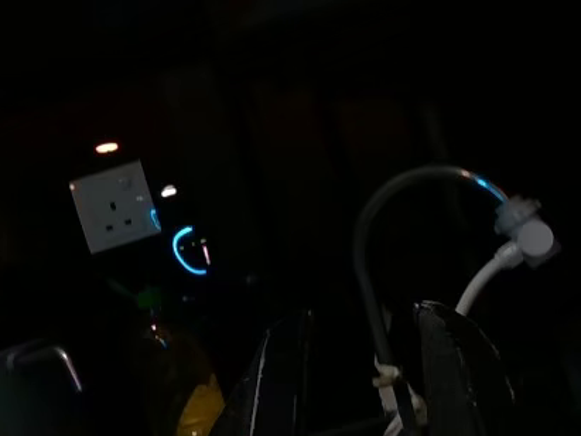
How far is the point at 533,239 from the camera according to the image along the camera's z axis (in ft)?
1.452

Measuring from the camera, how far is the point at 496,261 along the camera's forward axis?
0.454m

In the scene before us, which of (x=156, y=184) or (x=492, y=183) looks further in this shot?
(x=156, y=184)

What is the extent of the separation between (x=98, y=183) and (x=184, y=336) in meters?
0.193

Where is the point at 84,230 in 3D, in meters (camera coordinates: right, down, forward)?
(-0.217, 0.012, 0.607)

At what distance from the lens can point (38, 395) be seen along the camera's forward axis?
0.493 metres

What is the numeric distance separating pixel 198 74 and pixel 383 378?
1.198 feet

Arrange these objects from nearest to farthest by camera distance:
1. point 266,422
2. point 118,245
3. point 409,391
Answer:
point 266,422
point 409,391
point 118,245

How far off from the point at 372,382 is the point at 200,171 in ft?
0.922

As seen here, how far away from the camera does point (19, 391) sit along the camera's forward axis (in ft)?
1.592

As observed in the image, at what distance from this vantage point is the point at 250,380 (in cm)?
8.1

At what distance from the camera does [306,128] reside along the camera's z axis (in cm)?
60.4

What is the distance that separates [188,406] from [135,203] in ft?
0.715

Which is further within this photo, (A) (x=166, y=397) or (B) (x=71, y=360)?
(A) (x=166, y=397)

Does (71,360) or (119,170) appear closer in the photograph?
(71,360)

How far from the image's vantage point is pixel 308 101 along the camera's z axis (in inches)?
23.79

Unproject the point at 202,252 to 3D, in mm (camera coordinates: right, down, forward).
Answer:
(-92, 36, 604)

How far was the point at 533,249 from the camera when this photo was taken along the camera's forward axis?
17.35 inches

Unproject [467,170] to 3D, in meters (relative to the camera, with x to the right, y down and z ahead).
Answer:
(0.154, -0.042, 0.483)

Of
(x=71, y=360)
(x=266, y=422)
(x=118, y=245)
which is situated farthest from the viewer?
(x=118, y=245)

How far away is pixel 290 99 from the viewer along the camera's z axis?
0.605m

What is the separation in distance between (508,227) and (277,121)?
0.868 feet

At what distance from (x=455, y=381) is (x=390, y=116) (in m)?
0.542
